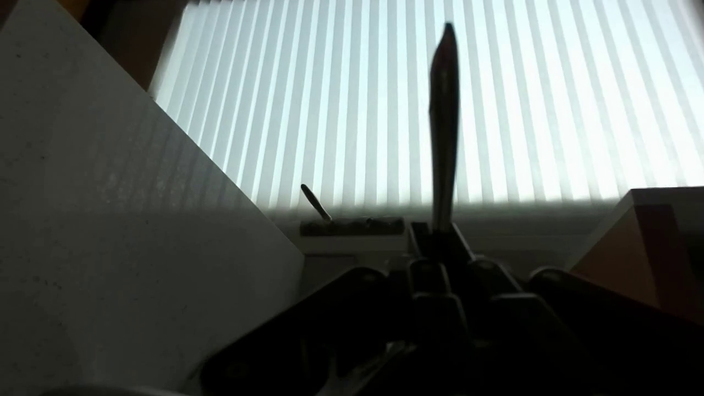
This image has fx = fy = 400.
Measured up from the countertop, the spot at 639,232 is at 48.9 cm.
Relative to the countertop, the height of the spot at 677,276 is 50.9 cm.
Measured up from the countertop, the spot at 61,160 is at 0.0 cm.
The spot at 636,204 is 49.1 cm above the countertop.
